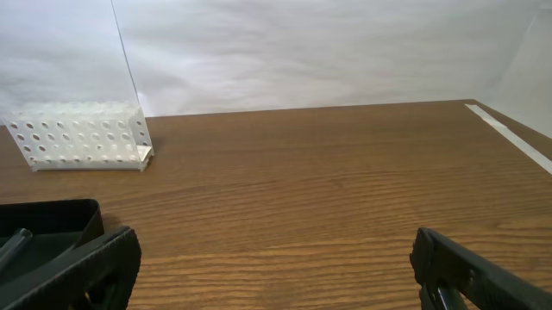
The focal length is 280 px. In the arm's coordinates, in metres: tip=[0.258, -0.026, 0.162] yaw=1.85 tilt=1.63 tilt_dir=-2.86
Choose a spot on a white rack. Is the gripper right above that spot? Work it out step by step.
White rack: pixel (72, 134)
Spot straight below the gripper: below the picture
Gap right in the picture ≈ -0.327 m
Gap up in the picture ≈ 0.285 m
Picture right, in the arm's axes = (cos(yaw), sin(yaw)) = (cos(1.85), sin(1.85)) = (-0.276, 0.961)
Picture up, in the arm's axes = (-sin(yaw), cos(yaw)) = (-0.961, -0.276)
Move = gap right × picture right + gap up × picture up = -0.327 × (-0.276, 0.961) + 0.285 × (-0.961, -0.276) = (-0.184, -0.393) m
Goal = tip + move = (0.258, -0.026) + (-0.184, -0.393) = (0.074, -0.419) m
Distance to move = √((-0.184)² + (-0.393)²) = 0.434 m
Lined up (within 0.02 m)? 0.434 ≥ 0.02, so no
